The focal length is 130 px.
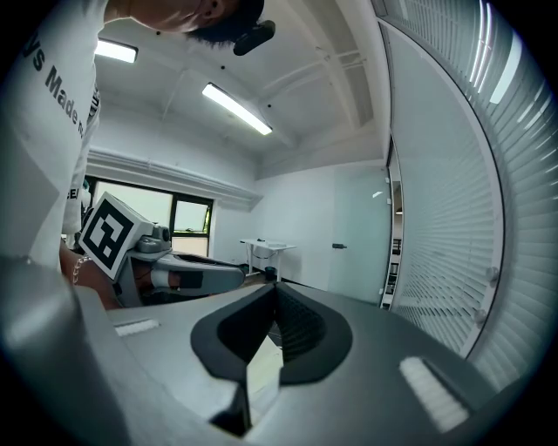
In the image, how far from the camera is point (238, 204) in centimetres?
323.4

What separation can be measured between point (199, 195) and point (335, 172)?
2.67 metres

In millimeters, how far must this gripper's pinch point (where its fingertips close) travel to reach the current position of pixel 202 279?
67

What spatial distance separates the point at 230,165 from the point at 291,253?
7.801 ft

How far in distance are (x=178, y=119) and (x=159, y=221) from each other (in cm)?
202.0

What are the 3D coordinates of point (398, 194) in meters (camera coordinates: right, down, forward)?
(1.841, -0.387, 1.566)

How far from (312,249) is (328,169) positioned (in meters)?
1.51

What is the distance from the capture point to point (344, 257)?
1.88 meters

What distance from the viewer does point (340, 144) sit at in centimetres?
221.6

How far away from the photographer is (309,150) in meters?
2.60

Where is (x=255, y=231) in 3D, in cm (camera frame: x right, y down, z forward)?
(-52.7, 28.3, 330.9)

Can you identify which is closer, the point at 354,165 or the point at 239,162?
the point at 354,165

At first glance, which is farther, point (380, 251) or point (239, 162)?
point (239, 162)

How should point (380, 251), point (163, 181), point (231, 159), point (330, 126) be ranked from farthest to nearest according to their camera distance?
1. point (231, 159)
2. point (330, 126)
3. point (163, 181)
4. point (380, 251)

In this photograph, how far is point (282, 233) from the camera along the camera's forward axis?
2.79 metres

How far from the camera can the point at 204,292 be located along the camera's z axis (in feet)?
0.37

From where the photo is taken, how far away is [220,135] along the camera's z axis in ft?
8.30

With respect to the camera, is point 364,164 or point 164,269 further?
point 364,164

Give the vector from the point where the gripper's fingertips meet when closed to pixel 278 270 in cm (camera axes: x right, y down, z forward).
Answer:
(4.1, 84.0, 214.1)

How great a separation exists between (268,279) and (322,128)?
3461mm

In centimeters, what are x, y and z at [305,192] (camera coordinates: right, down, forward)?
(56.7, -53.5, 252.1)

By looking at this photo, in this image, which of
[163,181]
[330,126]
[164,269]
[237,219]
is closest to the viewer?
[164,269]

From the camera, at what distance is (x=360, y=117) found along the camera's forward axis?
5.838 ft

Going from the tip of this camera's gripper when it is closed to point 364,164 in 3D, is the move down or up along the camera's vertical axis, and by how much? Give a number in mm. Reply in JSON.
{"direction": "up", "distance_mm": 997}

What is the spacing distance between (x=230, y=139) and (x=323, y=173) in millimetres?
2247

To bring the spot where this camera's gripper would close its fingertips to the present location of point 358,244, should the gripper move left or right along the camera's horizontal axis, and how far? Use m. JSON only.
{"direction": "right", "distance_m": 1.249}

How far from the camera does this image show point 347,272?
1830mm
